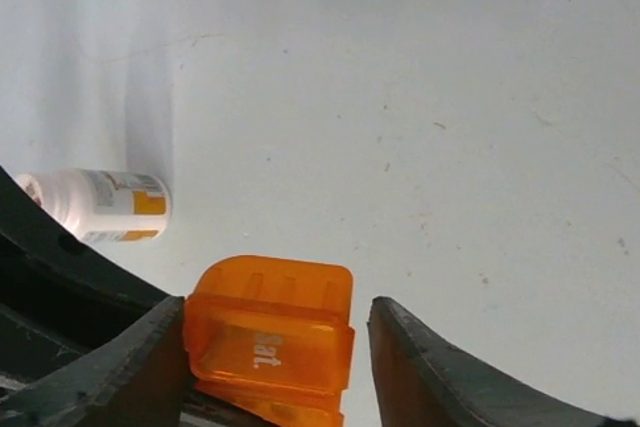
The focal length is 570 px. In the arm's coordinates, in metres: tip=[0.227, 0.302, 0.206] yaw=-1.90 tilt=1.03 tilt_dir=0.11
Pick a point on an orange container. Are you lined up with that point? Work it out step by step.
Orange container: at (267, 310)
Where the gripper would land if lowered straight down: (486, 278)
Offset right in the picture ≈ 0.006 m (measured in the arm's xy plane; from this camera angle, the point appears left of the landing spot)
Offset up in the picture ≈ 0.002 m
Picture right, in the arm's axes = (cos(yaw), sin(yaw)) = (cos(-1.90), sin(-1.90)) = (-0.323, -0.946)
Picture up, in the arm's axes = (-sin(yaw), cos(yaw)) = (0.946, -0.323)
Move = offset right × picture right + offset up × picture up = 0.006 × (-0.323, -0.946) + 0.002 × (0.946, -0.323) = (0.000, -0.006) m
Target = tip + move = (0.227, 0.302) + (0.000, -0.006) = (0.227, 0.296) m
Length of the move = √(0.000² + (-0.006)²) = 0.006 m
Lined up (within 0.02 m)? 0.006 < 0.02, so yes
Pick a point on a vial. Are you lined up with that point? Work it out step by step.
Vial: at (111, 205)
Where the gripper would land if lowered straight down: (486, 278)
Offset right in the picture ≈ -0.225 m
Offset up in the picture ≈ 0.045 m
Picture right, in the arm's axes = (cos(yaw), sin(yaw)) = (cos(-1.90), sin(-1.90)) = (-0.323, -0.946)
Picture up, in the arm's axes = (-sin(yaw), cos(yaw)) = (0.946, -0.323)
Move = offset right × picture right + offset up × picture up = -0.225 × (-0.323, -0.946) + 0.045 × (0.946, -0.323) = (0.115, 0.198) m
Target = tip + move = (0.227, 0.302) + (0.115, 0.198) = (0.342, 0.500) m
Length of the move = √(0.115² + 0.198²) = 0.229 m
Lined up (within 0.02 m)? 0.229 ≥ 0.02, so no
